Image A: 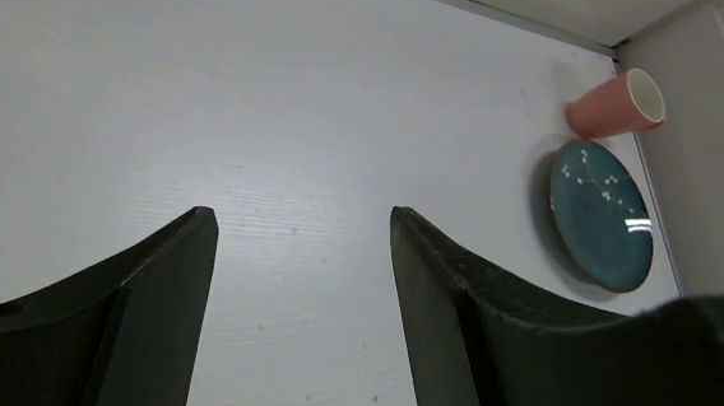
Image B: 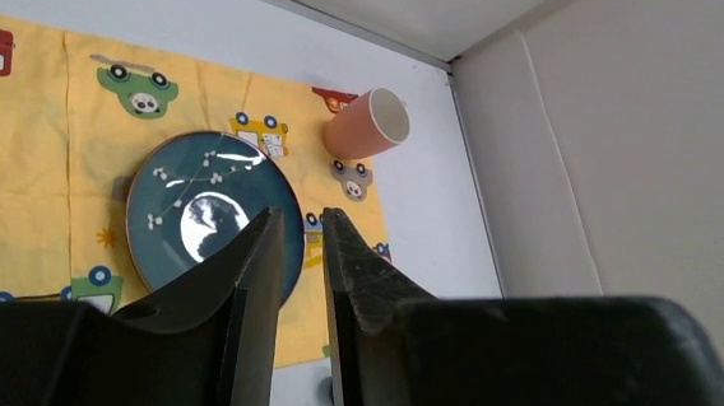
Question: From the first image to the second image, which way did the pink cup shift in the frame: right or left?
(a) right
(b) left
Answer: b

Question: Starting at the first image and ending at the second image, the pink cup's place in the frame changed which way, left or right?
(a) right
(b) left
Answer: b

